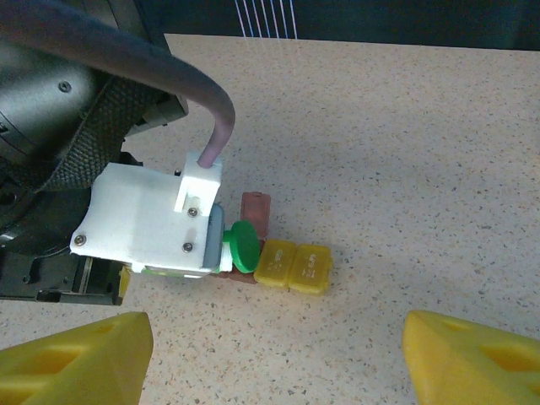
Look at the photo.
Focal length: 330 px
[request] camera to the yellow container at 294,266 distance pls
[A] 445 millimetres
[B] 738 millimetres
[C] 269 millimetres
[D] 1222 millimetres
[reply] [C]
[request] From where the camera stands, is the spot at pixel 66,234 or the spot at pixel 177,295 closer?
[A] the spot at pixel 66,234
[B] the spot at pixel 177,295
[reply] [A]
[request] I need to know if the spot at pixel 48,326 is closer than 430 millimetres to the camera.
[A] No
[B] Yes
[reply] [B]
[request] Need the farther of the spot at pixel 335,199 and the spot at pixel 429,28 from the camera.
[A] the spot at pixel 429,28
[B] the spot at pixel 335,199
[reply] [A]
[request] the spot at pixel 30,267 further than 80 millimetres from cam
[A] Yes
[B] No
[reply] [A]
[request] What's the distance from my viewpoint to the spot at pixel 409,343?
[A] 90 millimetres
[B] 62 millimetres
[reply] [A]
